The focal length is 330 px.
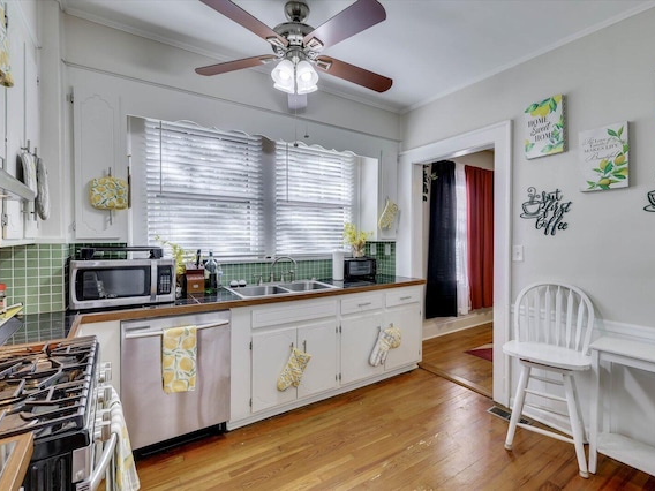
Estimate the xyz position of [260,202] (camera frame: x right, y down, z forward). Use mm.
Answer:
(-605, -389, 2979)

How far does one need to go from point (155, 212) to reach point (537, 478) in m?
3.00

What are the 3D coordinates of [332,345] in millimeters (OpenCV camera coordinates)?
(44, 804, 2646)

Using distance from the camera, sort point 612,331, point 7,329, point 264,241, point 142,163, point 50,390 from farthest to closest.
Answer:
point 264,241 → point 142,163 → point 612,331 → point 7,329 → point 50,390

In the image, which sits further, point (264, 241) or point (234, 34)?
point (264, 241)

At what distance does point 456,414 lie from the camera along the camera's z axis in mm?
2445

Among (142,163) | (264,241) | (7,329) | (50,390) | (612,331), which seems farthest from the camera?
(264,241)

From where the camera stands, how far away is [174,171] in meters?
2.58

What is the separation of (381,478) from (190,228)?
2.17 meters

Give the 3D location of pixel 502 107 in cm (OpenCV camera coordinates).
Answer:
(142, -112, 263)

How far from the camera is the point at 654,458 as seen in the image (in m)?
1.77

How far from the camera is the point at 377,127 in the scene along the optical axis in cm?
346

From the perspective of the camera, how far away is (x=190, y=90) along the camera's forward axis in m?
2.47

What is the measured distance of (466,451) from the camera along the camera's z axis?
203cm

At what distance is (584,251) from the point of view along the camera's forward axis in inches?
84.7

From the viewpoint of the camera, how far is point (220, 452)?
2.04m

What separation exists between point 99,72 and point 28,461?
7.63ft

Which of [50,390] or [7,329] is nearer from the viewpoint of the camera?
[50,390]

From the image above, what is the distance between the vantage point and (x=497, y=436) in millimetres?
2171

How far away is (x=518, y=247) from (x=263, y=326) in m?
2.01

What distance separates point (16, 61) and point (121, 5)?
849mm

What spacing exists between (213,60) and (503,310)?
299cm

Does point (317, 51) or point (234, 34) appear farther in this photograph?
point (234, 34)
